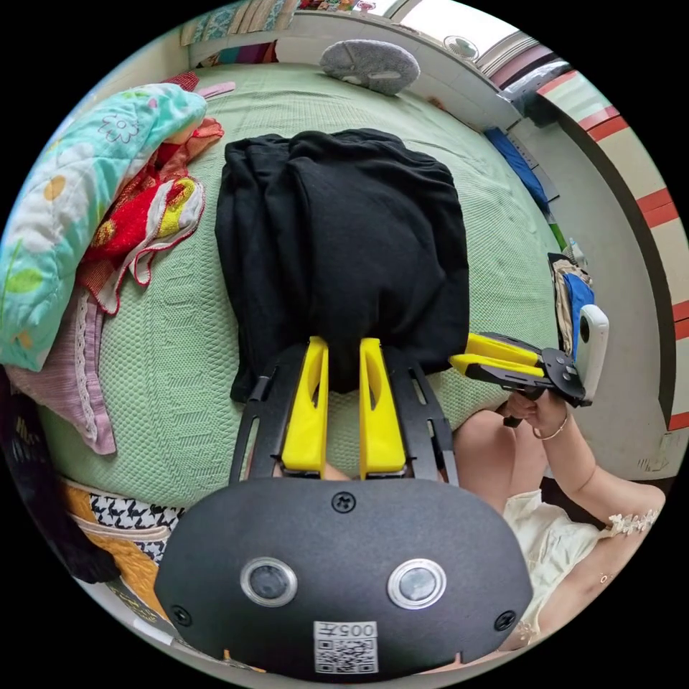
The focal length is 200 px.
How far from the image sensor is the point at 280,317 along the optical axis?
149 mm

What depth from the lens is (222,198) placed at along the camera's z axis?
152mm

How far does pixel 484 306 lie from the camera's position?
1.050 ft

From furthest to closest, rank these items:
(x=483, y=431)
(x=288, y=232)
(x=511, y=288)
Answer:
(x=511, y=288) → (x=483, y=431) → (x=288, y=232)

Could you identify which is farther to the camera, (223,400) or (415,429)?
(223,400)

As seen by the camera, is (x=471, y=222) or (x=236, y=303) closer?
(x=236, y=303)

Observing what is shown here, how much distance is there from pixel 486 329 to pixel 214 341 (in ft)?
1.330

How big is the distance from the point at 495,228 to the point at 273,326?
22.44 inches

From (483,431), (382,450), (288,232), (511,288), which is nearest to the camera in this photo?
(382,450)

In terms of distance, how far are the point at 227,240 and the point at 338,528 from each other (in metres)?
0.207

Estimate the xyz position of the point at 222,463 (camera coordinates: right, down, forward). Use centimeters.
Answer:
(-13.3, 12.1, 16.5)

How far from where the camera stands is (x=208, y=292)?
0.179m

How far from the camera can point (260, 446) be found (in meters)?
0.064

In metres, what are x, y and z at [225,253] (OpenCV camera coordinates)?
(-0.109, -0.083, 0.147)

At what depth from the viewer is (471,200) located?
0.356m

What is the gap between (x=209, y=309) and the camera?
17.9cm

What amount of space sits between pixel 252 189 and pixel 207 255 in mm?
87

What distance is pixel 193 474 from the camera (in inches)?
5.91

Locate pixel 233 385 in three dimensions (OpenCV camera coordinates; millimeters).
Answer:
(-112, 37, 175)

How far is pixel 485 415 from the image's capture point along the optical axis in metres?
0.314

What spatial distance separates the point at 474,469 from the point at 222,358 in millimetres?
410

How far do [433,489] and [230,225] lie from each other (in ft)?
0.739
